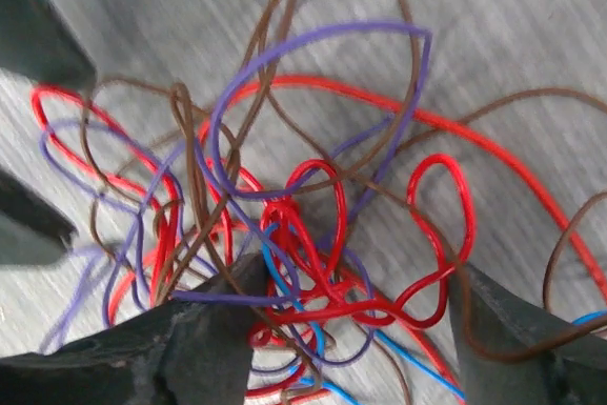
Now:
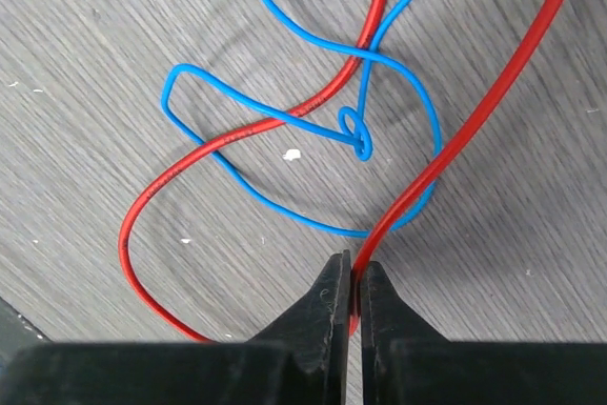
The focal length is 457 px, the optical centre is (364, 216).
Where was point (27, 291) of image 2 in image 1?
out of view
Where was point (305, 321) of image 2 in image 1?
on the gripper
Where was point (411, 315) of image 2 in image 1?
on the gripper
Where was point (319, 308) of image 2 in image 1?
on the gripper
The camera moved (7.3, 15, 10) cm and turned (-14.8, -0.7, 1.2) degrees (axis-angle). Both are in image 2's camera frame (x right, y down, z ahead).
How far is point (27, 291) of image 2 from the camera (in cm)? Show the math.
In image 1: out of view, so can't triangulate
Estimated depth ~ 21.8 cm
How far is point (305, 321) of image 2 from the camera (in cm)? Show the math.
In image 1: it moves with the camera, so can't triangulate
Estimated depth ~ 9.0 cm
